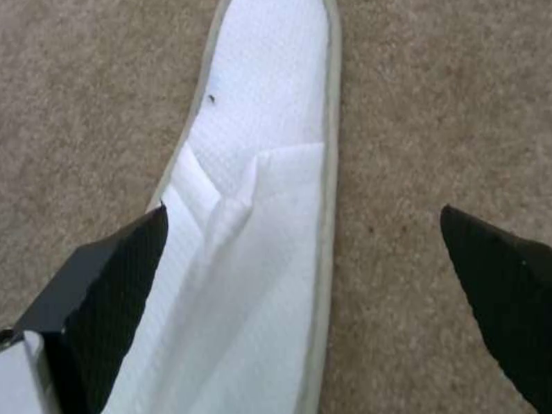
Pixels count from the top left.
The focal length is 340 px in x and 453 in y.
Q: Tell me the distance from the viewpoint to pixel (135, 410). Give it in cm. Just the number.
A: 14.0
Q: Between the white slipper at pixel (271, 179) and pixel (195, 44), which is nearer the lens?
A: white slipper at pixel (271, 179)
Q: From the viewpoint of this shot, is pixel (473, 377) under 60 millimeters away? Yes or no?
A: No.
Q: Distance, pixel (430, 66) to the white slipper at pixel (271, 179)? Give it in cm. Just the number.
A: 10.3
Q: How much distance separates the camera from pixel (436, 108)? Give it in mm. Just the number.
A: 176
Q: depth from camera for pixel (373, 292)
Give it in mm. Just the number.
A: 153
